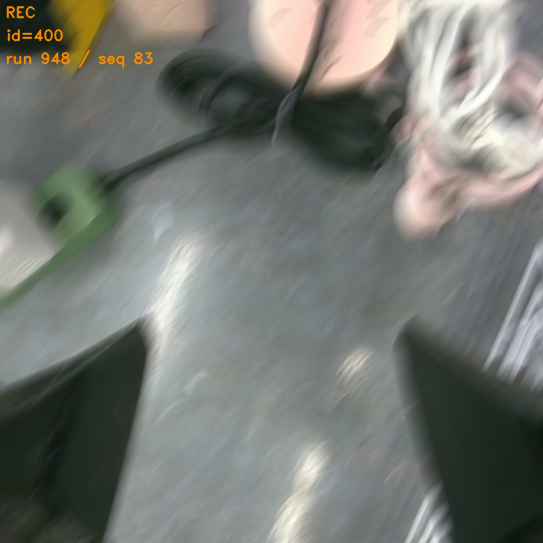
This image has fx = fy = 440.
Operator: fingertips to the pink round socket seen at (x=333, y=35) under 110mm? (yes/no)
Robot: No
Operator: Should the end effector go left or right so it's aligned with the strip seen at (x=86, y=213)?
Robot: Left
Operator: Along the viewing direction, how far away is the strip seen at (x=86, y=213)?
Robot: 309mm
